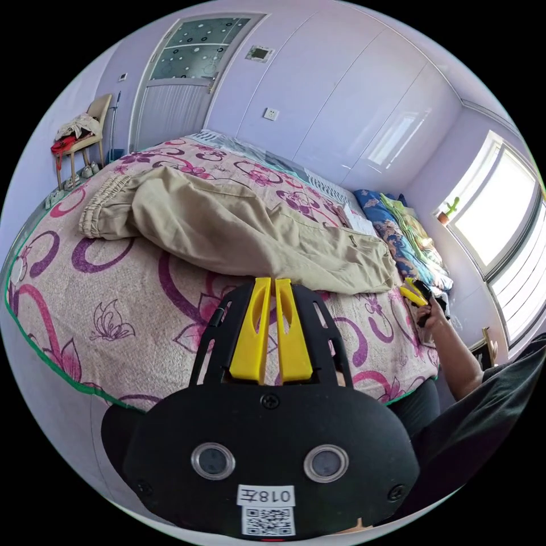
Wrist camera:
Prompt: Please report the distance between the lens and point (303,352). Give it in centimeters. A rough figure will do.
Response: 7cm.

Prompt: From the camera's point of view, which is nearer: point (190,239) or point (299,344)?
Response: Point (299,344).

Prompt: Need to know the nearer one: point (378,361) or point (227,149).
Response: Point (378,361).

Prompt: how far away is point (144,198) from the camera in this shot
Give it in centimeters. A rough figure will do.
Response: 23cm.

